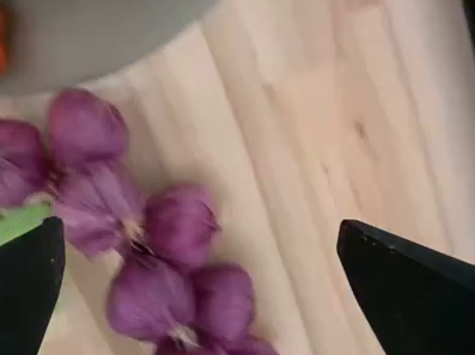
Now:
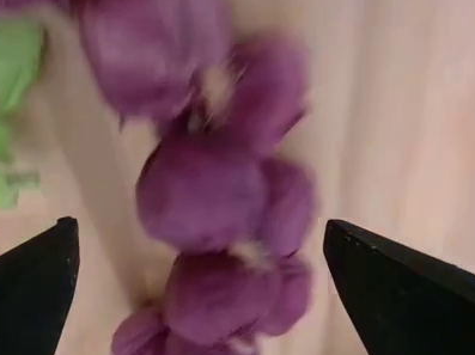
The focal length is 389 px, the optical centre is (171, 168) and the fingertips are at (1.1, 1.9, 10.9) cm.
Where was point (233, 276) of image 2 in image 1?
out of view
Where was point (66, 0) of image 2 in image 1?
[52, 188]
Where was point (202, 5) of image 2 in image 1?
[105, 183]
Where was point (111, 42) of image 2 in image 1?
[65, 212]
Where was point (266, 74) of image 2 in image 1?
[171, 211]
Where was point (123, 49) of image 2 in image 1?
[73, 215]
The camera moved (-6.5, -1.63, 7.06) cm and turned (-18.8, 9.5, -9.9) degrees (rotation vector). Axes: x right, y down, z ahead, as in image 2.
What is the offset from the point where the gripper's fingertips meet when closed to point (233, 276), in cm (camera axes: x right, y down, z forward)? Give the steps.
Same point in image 1: out of view, so can't triangulate
Depth by eye ≈ 15.4 cm
Right of the camera = (x - centre x) · depth / focal length = (233 - 171) · 15.4 / 389 = 2.5 cm
Down from the camera = (y - centre y) · depth / focal length = (276 - 168) · 15.4 / 389 = 4.3 cm
From the fingertips = (right, down, depth) - fingertips = (2.5, 4.3, 15.4) - (1.1, 1.9, 10.9) = (1.4, 2.4, 4.5) cm
If I closed now, would that point be between the fingertips? no
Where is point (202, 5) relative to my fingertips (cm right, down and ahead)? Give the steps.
Same point in image 1: (105, 183)
Lens distortion: small
Corrected for the turn = (105, 183) rotated by (18.8, -9.5, 9.9) degrees = (41, 31)
Parallax in x = 41 - 202 = -161 px
Pixels from centre = 41 - 171 = -130 px
Depth = (focal length · move right - pixels from centre · move ahead) / parallax = (389 · (-6.5) - (-130) · 7.06) / (-161) = (-2528.5 - (-917.8)) / (-161) = -1610.7 / (-161) = 10.0 cm
Right of the camera = (x - centre x) · depth / focal length = (202 - 171) · 10.0 / 389 = 0.8 cm
Down from the camera = (y - centre y) · depth / focal length = (5 - 168) · 10.0 / 389 = -4.2 cm
From the fingertips = (right, down, depth) - fingertips = (0.8, -4.2, 10.0) - (1.1, 1.9, 10.9) = (-0.3, -6.1, -0.9) cm
If I closed now, would that point be between the fingertips? no
